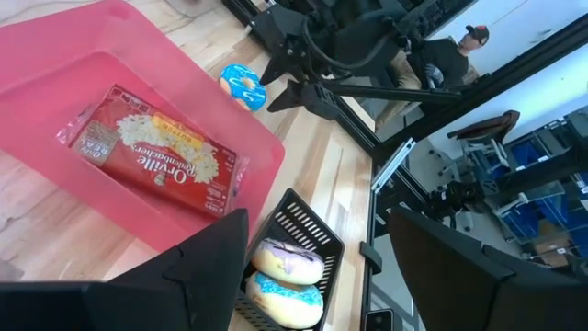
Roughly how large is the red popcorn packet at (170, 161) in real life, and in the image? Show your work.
Real size ≈ 17.1 cm
Edge pixels: (82, 113), (231, 194)
Size in the image = √((231 - 82)² + (194 - 113)²) = 170 px
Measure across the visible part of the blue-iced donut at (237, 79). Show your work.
Real size ≈ 8.0 cm
Edge pixels: (224, 68), (264, 102)
Size in the image = √((264 - 224)² + (102 - 68)²) = 52 px
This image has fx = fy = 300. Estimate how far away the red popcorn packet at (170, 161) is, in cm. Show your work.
Distance = focal length × real size / size in the image = 300 × 17.1 / 170 = 30.2 cm
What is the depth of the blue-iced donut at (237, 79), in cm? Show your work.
Distance = focal length × real size / size in the image = 300 × 8.0 / 52 = 46.2 cm
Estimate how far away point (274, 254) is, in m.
0.303
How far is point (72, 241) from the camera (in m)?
0.242
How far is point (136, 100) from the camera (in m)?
0.330
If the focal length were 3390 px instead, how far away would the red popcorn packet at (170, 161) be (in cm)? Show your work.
Distance = focal length × real size / size in the image = 3390 × 17.1 / 170 = 341.0 cm
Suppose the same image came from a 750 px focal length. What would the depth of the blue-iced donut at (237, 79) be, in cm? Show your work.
Distance = focal length × real size / size in the image = 750 × 8.0 / 52 = 115.4 cm
